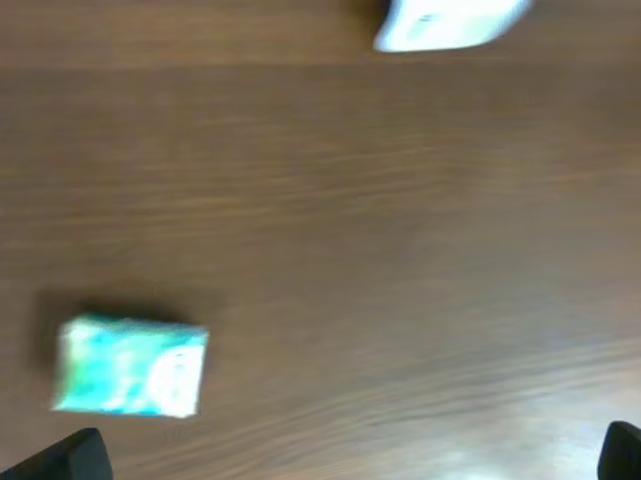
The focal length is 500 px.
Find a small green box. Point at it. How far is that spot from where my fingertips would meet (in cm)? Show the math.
Where the fingertips would meet: at (354, 453), depth ≈ 9.5 cm
Small green box: at (131, 361), depth ≈ 28.6 cm
Ahead = object depth − fingertip depth = 28.6 − 9.5 = 19.1 cm
Right of the fingertips ≈ -13.0 cm
Down from the fingertips ≈ 1.5 cm
Straight-line distance = √(ahead² + right² + down²) = √(19.1² + (-13.0)² + 1.5²) = 23.2 cm
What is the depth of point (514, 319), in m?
0.403
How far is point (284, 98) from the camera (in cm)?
32.9
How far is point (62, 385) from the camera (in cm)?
28.0
